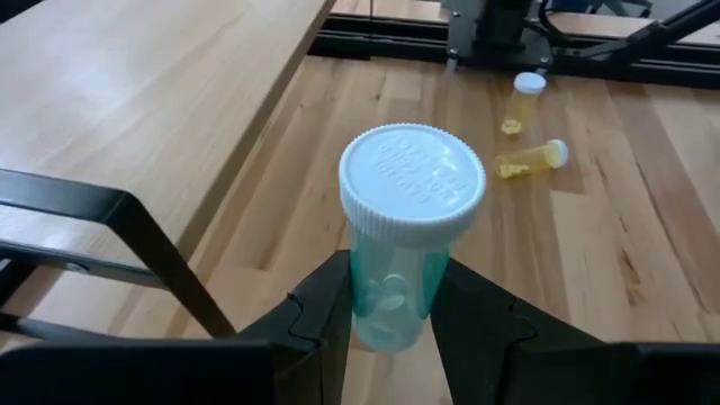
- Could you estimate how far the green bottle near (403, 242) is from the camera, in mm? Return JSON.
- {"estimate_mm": 67}
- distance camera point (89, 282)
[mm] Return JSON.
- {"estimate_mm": 271}
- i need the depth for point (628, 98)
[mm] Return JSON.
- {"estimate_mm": 411}
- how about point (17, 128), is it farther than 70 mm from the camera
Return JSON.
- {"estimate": true}
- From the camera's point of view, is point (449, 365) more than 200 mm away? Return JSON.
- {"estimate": false}
